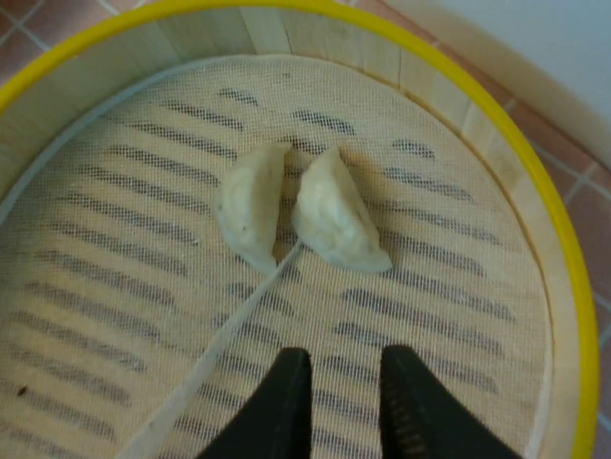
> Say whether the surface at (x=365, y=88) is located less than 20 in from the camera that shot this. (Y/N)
Y
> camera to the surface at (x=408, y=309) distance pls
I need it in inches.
roughly 9.1 in
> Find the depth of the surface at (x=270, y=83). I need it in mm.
roughly 264 mm
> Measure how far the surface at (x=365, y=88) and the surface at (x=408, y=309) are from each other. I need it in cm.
roughly 10.0 cm
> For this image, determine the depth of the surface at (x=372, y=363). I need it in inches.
roughly 9.0 in
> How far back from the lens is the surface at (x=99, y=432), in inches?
roughly 9.2 in
